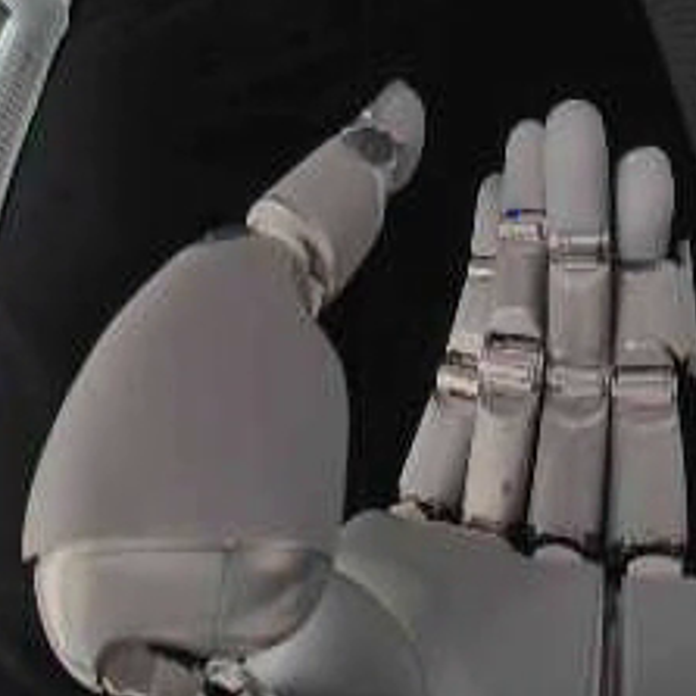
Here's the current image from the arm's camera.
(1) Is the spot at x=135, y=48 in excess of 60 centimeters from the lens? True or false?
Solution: true
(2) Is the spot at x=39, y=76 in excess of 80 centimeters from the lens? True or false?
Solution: true
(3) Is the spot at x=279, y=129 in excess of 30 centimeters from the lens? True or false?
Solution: true
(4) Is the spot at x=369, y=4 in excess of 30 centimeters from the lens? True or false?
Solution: true
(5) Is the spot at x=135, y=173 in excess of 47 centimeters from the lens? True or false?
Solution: true
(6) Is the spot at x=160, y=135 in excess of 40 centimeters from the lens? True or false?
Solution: true
